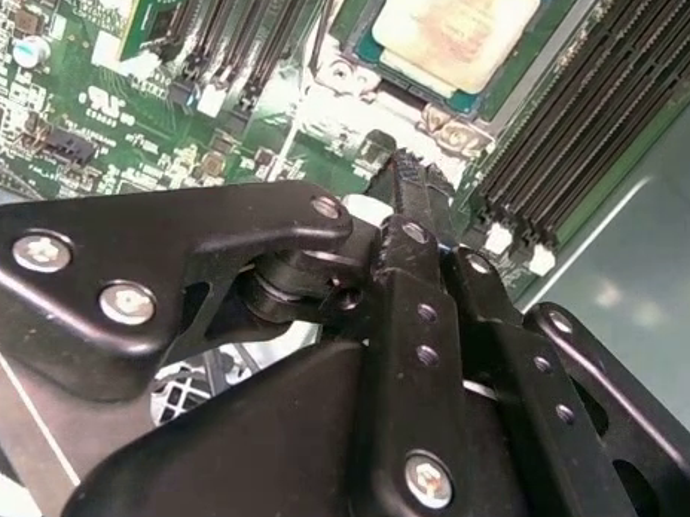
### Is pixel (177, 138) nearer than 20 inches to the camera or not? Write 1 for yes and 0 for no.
1

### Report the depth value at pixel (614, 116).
8.0 inches

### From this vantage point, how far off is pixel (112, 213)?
3.3 inches

